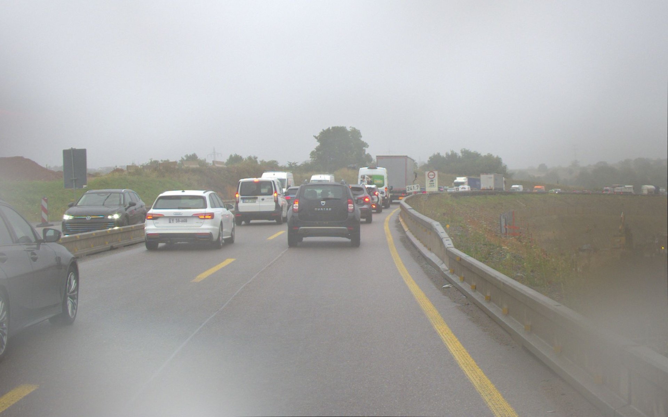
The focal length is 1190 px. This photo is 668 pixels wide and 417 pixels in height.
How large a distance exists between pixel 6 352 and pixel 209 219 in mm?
18424

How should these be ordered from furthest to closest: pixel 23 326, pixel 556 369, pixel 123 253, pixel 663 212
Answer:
pixel 123 253 > pixel 556 369 > pixel 23 326 > pixel 663 212

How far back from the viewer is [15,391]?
8.78m

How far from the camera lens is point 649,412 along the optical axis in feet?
22.9

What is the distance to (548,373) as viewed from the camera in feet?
31.5

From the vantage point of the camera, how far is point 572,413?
317 inches

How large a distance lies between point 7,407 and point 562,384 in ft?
12.7

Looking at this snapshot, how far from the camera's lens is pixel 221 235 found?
27.3 m

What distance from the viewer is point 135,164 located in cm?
2714

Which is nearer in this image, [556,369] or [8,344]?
[8,344]

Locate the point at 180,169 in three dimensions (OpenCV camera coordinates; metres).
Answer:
(-3.45, -0.80, 27.19)

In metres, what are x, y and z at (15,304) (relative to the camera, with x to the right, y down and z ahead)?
(-2.31, 0.73, 8.71)

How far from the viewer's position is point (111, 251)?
2740 centimetres

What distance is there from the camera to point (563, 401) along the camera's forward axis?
834 cm

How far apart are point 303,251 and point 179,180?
11.4ft

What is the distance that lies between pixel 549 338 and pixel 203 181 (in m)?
18.2

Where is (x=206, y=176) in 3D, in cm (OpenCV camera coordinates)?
(-287, -63, 2728)

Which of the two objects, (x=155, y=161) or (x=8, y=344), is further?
(x=155, y=161)

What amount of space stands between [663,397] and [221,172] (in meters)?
21.4

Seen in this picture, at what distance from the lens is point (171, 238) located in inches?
1068

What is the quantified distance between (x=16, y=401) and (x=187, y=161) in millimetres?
18770

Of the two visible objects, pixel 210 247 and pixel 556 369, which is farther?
pixel 210 247

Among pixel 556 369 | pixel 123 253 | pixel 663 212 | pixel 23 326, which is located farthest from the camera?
pixel 123 253
